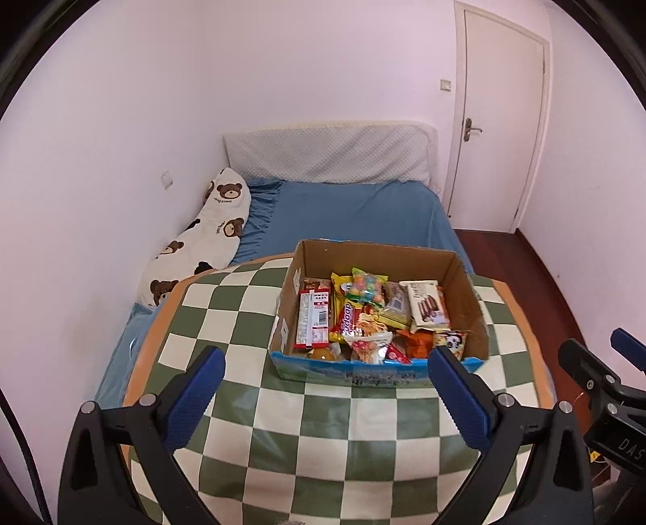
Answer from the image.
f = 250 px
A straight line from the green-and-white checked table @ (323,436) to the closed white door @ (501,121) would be 2.153 m long.
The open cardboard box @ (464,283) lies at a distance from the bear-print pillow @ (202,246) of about 1.133 m.
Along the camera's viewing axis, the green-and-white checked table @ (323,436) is 0.339 m out.
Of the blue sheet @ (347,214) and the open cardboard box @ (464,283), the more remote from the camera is the blue sheet.
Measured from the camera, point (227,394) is 0.367 m away.
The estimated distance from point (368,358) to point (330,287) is 0.183 m.
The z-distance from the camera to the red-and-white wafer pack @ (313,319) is 0.450 m.
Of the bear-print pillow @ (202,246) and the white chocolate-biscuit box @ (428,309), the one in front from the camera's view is the white chocolate-biscuit box.
